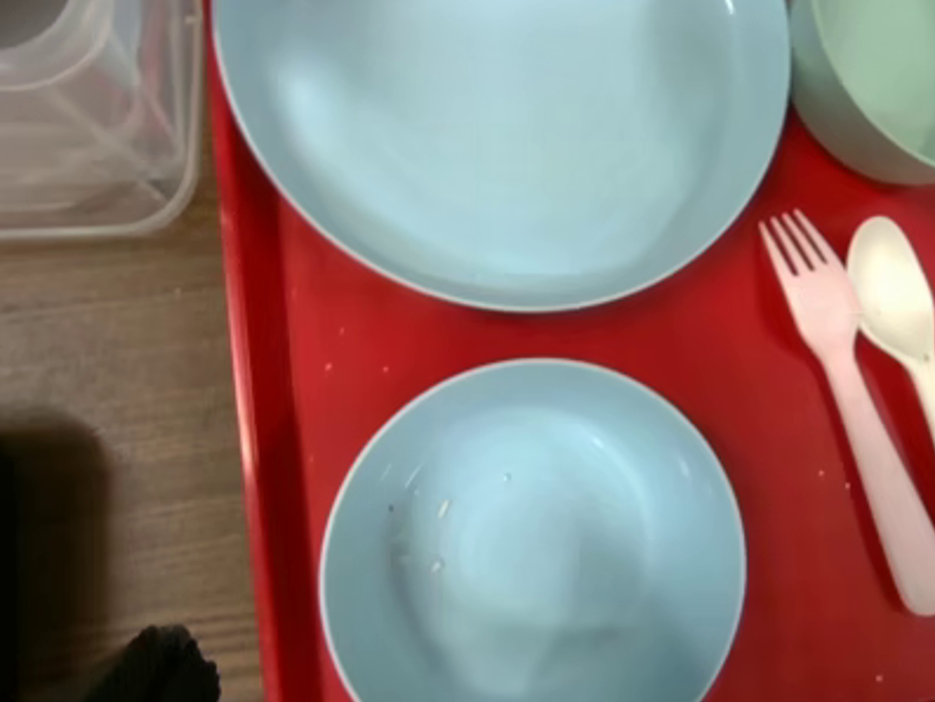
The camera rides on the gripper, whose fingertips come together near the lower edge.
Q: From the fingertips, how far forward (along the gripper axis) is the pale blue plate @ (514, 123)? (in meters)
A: 0.205 meters
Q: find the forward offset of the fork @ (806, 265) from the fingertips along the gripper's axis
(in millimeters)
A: 200 millimeters
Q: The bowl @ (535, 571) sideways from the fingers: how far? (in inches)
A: 0.6 inches left
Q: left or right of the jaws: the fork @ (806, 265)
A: Right
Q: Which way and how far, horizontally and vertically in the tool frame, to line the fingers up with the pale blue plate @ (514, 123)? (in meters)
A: 0.022 meters left, then 0.042 meters up
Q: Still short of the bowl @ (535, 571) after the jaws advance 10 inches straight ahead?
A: No
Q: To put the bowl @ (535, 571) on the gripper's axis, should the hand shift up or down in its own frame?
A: Down
